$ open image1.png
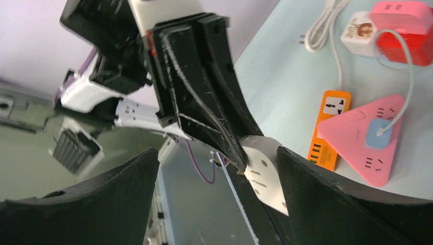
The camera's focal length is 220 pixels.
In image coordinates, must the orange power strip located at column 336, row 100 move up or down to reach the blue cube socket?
Down
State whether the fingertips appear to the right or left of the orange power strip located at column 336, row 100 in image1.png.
Left
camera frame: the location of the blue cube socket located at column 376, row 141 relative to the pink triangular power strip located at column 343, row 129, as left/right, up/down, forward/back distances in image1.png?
Right by 1.2 cm, down by 1.5 cm, back by 6.3 cm
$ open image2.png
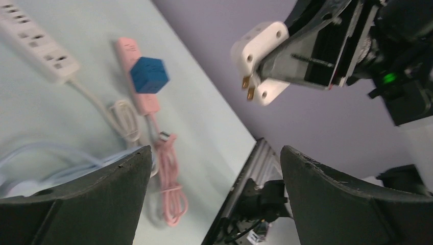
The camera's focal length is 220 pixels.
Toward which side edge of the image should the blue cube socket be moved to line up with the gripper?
Right
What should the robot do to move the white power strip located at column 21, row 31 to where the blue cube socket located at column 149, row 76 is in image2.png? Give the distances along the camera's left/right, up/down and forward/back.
Right by 19.5 cm, down by 5.9 cm, forward by 8.7 cm
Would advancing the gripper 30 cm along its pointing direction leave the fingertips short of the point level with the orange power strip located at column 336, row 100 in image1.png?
No
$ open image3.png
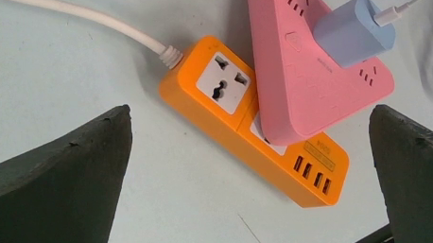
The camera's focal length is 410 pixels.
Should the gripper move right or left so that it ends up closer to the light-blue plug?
Right
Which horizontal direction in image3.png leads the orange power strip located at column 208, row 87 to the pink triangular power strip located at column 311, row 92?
Right
